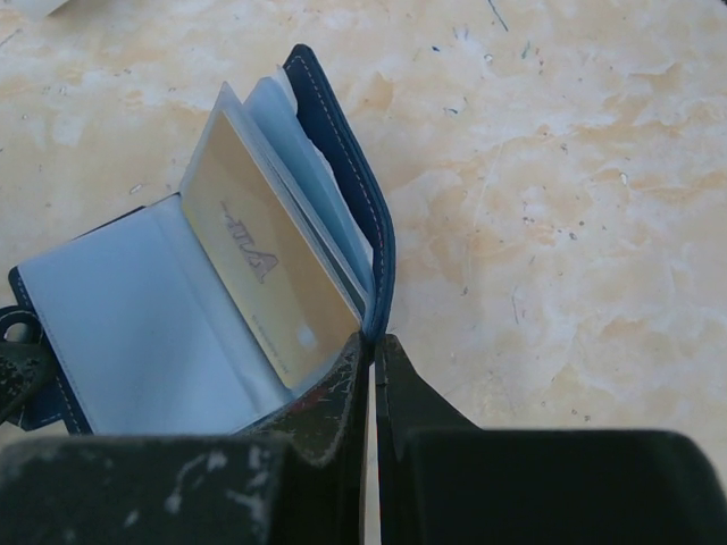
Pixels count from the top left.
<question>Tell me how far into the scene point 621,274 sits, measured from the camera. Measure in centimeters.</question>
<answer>20.4 centimeters</answer>
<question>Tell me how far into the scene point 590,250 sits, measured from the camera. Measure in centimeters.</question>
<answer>20.7 centimeters</answer>
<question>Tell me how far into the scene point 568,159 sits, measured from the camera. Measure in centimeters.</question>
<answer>21.8 centimeters</answer>
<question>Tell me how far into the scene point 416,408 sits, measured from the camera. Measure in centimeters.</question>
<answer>8.8 centimeters</answer>
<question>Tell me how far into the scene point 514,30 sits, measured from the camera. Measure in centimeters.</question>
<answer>23.7 centimeters</answer>
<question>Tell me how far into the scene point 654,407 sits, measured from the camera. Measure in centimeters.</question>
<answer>18.9 centimeters</answer>
